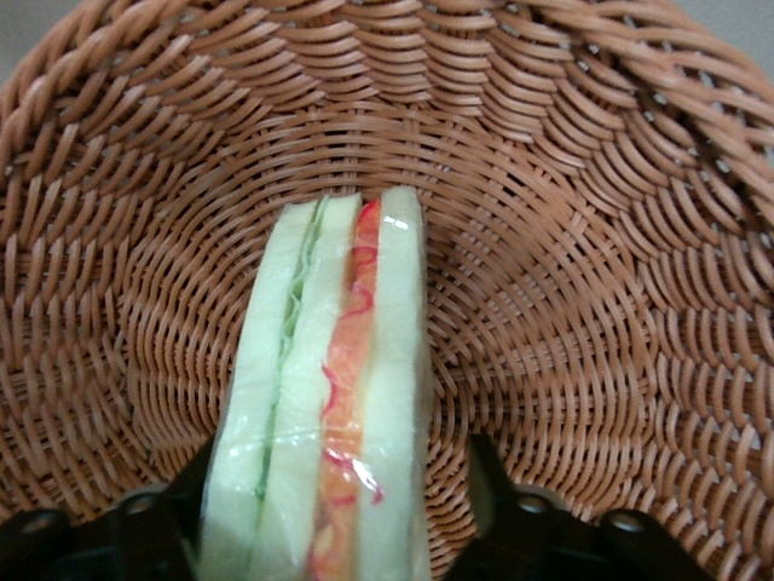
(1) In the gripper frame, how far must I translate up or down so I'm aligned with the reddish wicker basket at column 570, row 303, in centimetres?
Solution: Move the gripper 4.9 cm up.
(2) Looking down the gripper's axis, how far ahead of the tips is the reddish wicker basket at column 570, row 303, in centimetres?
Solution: Estimated 0.8 cm.
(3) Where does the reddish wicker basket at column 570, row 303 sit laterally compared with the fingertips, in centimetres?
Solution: 7.5 cm to the right or so.
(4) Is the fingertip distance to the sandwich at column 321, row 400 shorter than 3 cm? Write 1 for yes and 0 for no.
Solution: 0
